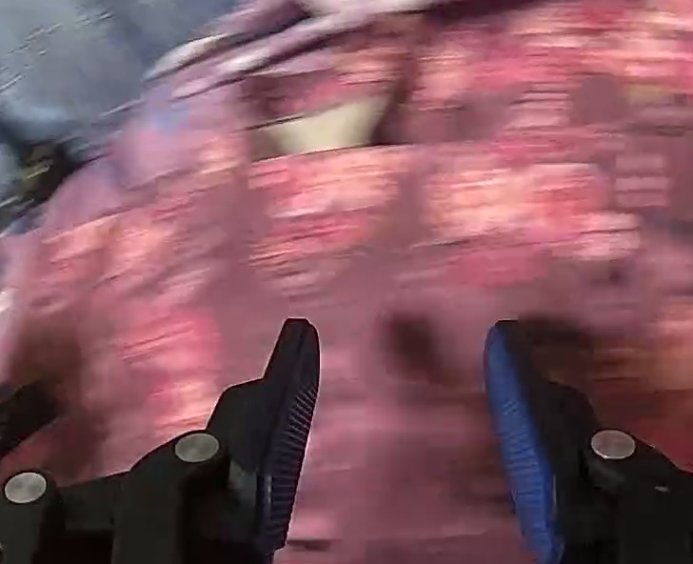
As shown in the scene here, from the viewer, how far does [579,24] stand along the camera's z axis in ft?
0.577

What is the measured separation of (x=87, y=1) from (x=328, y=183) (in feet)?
0.884

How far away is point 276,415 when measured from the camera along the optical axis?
0.096 meters

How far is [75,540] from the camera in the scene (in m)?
0.072

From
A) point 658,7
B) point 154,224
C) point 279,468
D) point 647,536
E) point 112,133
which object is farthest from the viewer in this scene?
point 112,133

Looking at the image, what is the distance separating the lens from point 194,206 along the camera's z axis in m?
0.259

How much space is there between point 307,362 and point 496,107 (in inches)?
4.68

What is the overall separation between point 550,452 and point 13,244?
19.07 inches

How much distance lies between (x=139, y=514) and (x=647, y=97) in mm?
165

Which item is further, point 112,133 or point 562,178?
point 112,133

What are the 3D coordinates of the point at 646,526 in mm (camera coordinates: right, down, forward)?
(35, 32, 61)

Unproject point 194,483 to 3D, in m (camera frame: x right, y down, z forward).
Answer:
(-0.022, 0.029, 0.078)

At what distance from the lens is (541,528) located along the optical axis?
0.073m

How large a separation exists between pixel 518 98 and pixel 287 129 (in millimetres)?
106

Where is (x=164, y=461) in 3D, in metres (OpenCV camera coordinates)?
(-0.027, 0.027, 0.081)

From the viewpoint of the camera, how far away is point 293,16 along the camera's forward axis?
0.902 feet

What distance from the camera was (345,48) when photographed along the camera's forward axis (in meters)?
0.265

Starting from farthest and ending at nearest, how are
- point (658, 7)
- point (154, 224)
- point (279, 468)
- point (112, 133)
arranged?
point (112, 133) > point (154, 224) > point (658, 7) > point (279, 468)

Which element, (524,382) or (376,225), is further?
(376,225)

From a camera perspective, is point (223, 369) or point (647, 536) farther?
point (223, 369)

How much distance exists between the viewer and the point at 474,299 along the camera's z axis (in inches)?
6.07

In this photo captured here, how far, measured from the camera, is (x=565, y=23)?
0.590 feet

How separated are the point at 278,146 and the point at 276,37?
80 mm
